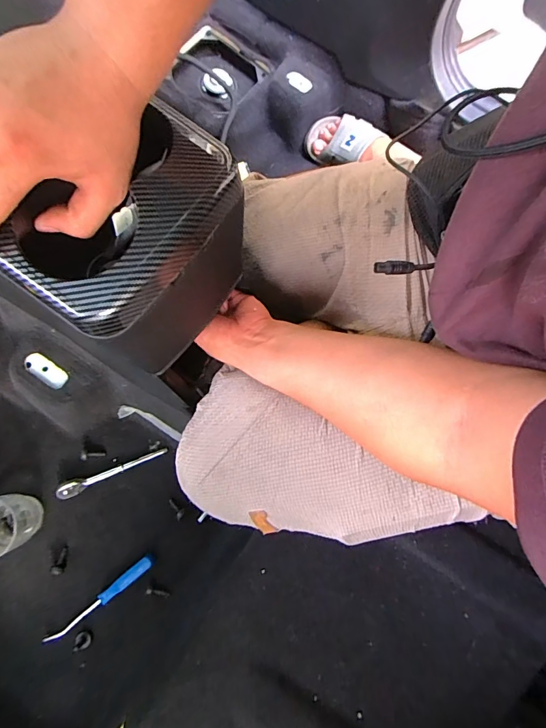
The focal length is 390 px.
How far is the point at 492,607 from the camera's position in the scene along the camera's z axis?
46.2 centimetres

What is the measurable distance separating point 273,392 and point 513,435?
24.5 cm

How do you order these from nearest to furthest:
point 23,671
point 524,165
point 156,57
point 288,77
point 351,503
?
point 524,165, point 156,57, point 351,503, point 23,671, point 288,77

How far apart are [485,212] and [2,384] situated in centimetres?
74.6

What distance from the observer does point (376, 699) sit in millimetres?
451

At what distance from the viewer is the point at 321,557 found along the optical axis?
0.479 m

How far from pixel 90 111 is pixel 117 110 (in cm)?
1.8

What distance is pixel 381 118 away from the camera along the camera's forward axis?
0.806 metres

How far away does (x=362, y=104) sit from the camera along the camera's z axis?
0.814m

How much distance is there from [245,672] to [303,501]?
0.765ft

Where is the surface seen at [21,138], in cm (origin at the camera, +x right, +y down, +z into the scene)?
(-14.5, -13.0, 22.5)

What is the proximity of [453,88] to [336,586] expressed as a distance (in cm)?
87.0

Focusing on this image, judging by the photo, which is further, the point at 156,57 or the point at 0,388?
the point at 0,388

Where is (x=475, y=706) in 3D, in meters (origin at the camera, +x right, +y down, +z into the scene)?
(0.232, 0.393, 0.448)

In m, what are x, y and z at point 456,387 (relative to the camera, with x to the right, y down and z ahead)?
(0.137, 0.017, 0.292)

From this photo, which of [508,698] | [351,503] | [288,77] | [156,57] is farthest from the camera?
[288,77]

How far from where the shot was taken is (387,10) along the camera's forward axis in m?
0.694

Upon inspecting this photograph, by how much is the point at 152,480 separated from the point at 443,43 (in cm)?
92.7

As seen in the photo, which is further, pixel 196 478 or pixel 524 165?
pixel 196 478

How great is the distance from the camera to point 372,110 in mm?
813

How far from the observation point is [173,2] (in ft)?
0.737

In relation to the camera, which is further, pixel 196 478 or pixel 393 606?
pixel 393 606

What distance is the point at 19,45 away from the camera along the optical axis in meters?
0.236
